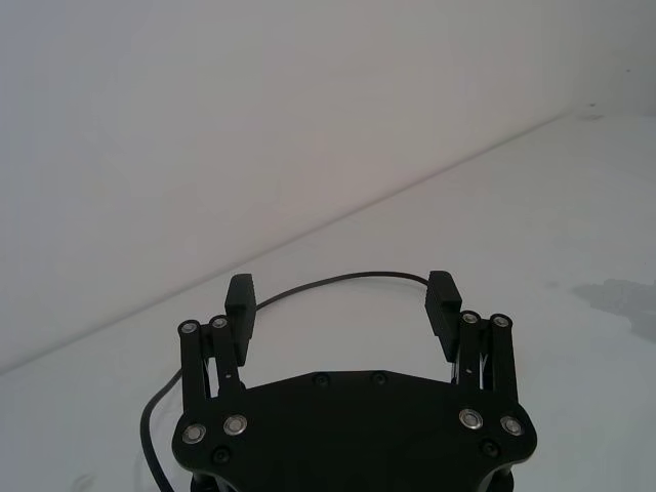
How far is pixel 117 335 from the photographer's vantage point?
432mm

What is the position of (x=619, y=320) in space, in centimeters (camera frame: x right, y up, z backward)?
(21.1, -5.2, -28.7)

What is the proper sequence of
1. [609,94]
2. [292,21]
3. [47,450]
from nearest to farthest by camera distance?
[47,450]
[292,21]
[609,94]

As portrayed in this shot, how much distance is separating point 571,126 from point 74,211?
2.265 feet

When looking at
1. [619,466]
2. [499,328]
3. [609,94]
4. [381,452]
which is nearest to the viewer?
[381,452]

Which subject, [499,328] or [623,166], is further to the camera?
[623,166]

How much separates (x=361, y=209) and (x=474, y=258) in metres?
0.188

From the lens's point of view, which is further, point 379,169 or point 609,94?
point 609,94

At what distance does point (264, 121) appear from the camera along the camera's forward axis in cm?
44.9

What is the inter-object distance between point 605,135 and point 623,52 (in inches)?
8.51

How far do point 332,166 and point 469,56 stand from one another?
0.776 ft

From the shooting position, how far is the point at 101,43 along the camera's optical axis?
35.2cm

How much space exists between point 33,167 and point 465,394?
0.410 m

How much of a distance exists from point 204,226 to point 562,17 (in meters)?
0.579

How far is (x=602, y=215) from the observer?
40.6cm

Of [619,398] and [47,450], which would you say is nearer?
[619,398]

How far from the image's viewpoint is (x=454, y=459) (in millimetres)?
92

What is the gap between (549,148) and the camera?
0.578 m

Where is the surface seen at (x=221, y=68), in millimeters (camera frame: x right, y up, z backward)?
(-106, 180, -403)

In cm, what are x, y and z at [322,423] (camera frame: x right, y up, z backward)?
(-0.1, -4.4, -10.1)

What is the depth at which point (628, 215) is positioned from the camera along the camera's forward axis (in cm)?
39.6

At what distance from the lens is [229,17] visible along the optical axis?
1.258 ft

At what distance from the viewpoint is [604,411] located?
0.237m
